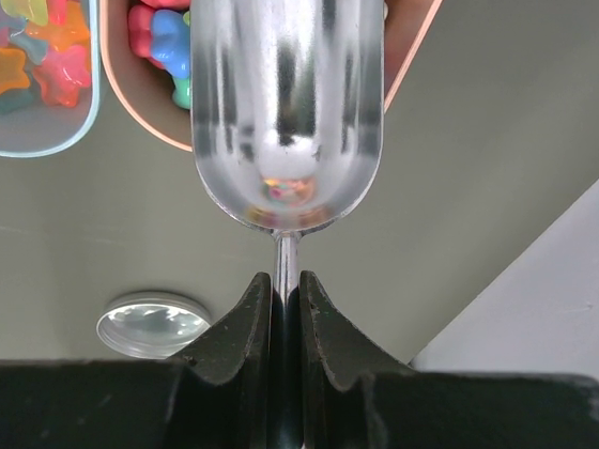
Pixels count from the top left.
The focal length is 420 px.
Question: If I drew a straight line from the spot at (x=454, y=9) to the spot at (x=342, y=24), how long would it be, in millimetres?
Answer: That's roughly 93 mm.

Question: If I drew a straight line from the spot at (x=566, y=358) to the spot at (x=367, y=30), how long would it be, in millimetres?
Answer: That's roughly 310 mm.

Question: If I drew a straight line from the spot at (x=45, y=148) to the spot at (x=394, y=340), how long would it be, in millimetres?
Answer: That's roughly 331 mm.

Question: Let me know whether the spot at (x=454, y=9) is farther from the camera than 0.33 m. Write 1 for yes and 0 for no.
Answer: 0

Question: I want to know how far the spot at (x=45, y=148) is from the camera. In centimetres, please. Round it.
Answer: I'd say 16 cm.

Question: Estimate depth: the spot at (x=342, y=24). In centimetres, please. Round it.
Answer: It's 11 cm away.

